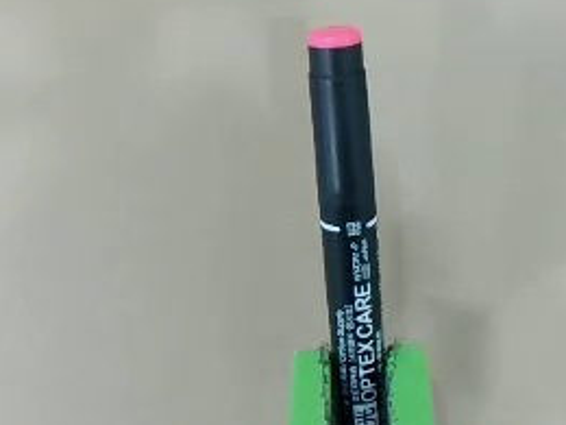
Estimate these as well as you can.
How far is the point at (x=432, y=295) from me, looking through this camera? (Unit: centimeters) Roughly is fine. Answer in JSON.
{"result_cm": 18}
how far away is the point at (x=38, y=18) from the camera in this shot
(Unit: centimeters) Roughly is fine. Answer in JSON.
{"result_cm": 16}
How far from the point at (x=183, y=308) is the point at (x=432, y=295)? (Unit: centimeters) Roughly is fine. Answer in JSON.
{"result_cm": 6}
need distance the point at (x=460, y=306) to the point at (x=536, y=343)
(Unit: centimeters) Roughly is fine. Answer in JSON.
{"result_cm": 2}
31cm: is the point at (x=179, y=273) farther than that from the camera? Answer in JSON.
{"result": false}
I want to know how far the point at (x=536, y=343) is from the camera. (Unit: centimeters) Roughly is fine. Answer in JSON.
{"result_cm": 19}
